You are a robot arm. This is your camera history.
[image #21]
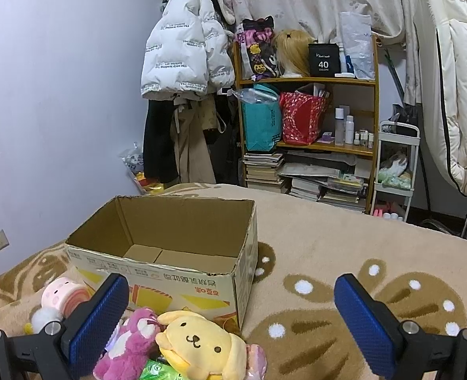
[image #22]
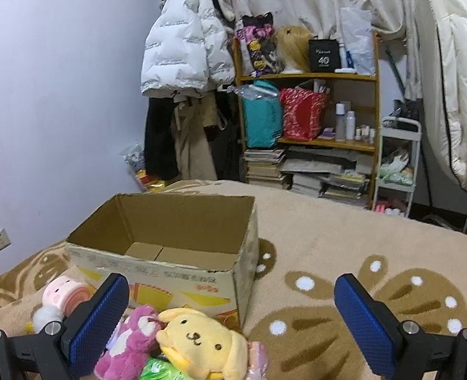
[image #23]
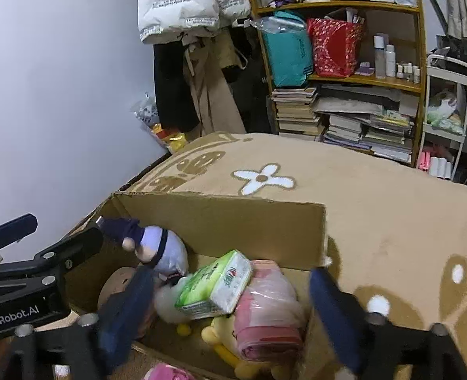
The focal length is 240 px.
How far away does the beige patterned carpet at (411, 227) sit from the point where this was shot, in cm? 27.0
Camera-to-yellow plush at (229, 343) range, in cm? 18.7
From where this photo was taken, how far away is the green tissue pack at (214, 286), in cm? 18.3
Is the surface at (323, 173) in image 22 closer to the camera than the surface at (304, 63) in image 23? Nope
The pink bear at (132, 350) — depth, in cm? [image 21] 20.3
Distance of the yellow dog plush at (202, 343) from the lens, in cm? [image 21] 19.3
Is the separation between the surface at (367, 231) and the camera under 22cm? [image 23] Nope
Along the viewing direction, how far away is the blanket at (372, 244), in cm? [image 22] 38.7
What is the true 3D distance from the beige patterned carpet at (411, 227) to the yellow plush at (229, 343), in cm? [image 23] 27.7
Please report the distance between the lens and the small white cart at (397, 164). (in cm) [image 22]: 93.3
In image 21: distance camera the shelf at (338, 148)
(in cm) 106.2
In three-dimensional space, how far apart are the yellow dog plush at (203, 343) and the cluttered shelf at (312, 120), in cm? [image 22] 108.0
